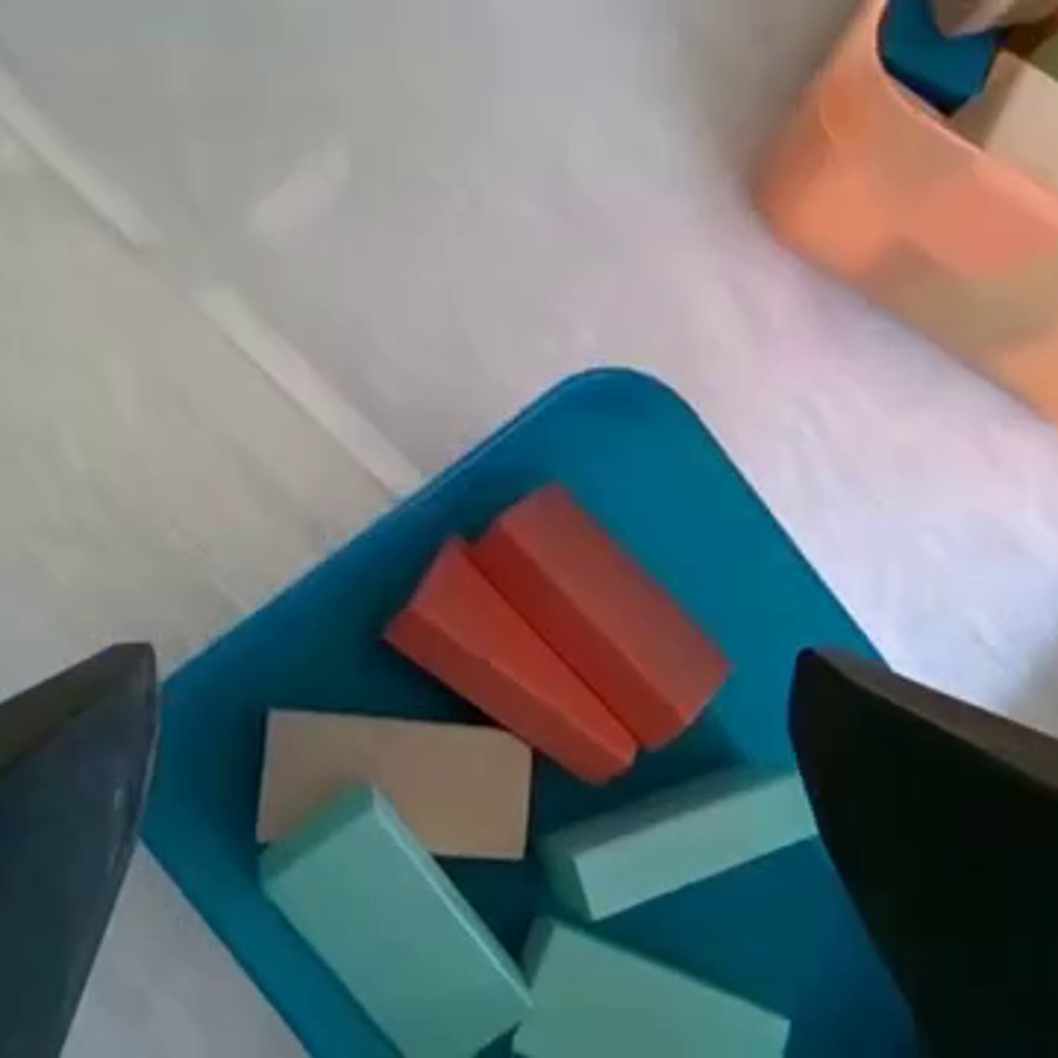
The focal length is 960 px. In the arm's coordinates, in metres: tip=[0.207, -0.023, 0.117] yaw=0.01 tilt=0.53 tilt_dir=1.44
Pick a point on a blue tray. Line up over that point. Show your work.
Blue tray: at (692, 468)
Where the gripper would land: (394, 686)
Offset right in the picture: about 0.055 m
Offset up in the picture: about 0.042 m
Picture right, in the arm's axes = (cos(yaw), sin(yaw)) = (cos(0.01), sin(0.01)) = (1.000, 0.010)
Picture up, in the arm's axes = (-sin(yaw), cos(yaw)) = (-0.010, 1.000)
Move = offset right * picture right + offset up * picture up = 0.055 * (1.000, 0.010) + 0.042 * (-0.010, 1.000) = (0.055, 0.043) m
New position = tip + move = (0.207, -0.023) + (0.055, 0.043) = (0.262, 0.020) m
Distance to move = sqrt(0.055^2 + 0.043^2) = 0.070 m
Lined up to begin with (within 0.02 m)? 0.070 >= 0.02, so no
